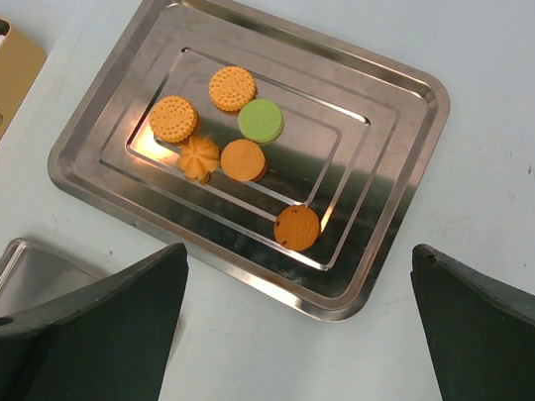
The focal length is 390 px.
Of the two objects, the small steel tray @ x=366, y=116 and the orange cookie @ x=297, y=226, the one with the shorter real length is the orange cookie.
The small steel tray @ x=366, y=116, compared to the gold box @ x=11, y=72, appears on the right side in the image.
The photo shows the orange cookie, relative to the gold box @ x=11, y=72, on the right.
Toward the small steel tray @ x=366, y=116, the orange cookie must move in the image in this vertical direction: up.
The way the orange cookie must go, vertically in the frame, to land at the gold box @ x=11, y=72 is up.
